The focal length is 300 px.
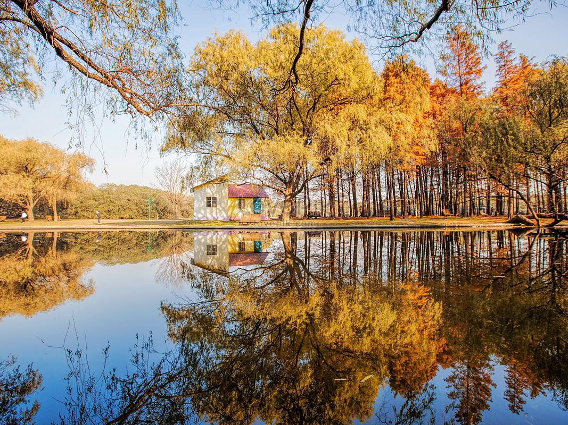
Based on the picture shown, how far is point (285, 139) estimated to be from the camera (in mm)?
18092

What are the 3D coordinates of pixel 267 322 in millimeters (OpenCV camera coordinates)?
(-189, 1255, 3384)

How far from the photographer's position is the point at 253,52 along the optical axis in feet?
59.9

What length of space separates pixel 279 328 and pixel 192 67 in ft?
60.8

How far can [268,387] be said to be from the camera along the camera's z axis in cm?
217

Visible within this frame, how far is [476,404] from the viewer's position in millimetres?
2035

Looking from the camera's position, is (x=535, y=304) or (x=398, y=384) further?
(x=535, y=304)

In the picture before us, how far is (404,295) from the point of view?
4348mm

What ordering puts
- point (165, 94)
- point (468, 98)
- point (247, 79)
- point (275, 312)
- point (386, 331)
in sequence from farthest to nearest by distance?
1. point (468, 98)
2. point (247, 79)
3. point (165, 94)
4. point (275, 312)
5. point (386, 331)

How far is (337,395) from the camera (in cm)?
209

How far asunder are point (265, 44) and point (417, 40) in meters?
14.9

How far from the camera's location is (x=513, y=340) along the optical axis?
2.84 metres

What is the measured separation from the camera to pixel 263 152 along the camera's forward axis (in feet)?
57.2

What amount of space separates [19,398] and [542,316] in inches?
199

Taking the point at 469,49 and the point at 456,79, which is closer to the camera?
the point at 469,49

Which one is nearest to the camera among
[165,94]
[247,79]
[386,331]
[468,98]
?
[386,331]

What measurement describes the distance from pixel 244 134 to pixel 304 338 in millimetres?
18332

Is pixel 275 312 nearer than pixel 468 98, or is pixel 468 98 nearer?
pixel 275 312

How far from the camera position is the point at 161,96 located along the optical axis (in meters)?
4.78

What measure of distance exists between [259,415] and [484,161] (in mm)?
15866

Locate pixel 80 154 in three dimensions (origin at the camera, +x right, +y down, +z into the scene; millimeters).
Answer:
(-2928, -832, 4288)

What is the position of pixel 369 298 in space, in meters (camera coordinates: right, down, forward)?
(1.19, 1.21, 4.17)

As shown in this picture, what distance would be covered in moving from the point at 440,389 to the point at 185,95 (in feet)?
17.2
